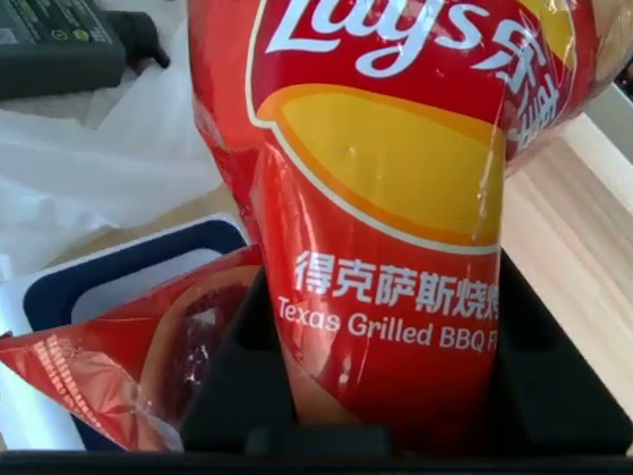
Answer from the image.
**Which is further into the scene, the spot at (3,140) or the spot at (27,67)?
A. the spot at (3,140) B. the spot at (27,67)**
B

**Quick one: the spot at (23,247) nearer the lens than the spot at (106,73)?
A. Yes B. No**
A

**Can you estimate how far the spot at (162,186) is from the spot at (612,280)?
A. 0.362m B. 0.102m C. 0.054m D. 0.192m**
A

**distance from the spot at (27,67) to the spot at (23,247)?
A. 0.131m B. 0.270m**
A

